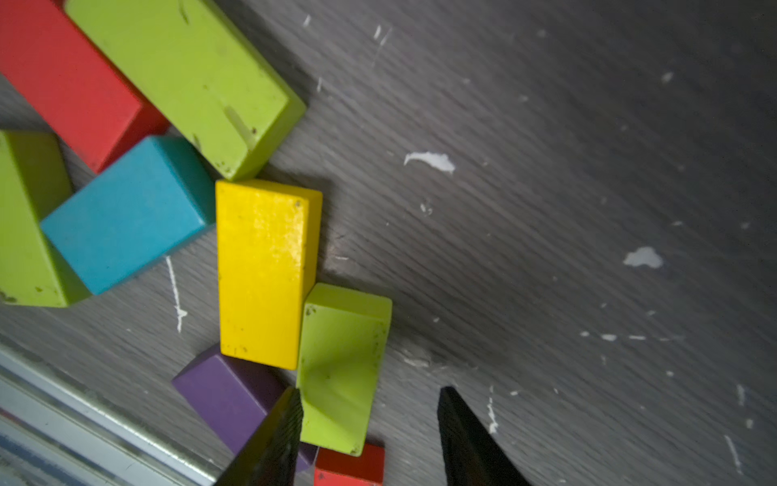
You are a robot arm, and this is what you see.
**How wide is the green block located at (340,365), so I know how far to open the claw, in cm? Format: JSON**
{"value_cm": 2.9}

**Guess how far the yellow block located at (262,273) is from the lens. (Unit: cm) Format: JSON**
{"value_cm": 8.8}

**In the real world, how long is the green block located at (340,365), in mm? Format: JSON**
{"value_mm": 61}

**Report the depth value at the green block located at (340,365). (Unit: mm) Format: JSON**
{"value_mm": 96}

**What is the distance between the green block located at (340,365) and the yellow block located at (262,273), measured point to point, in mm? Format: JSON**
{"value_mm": 40}

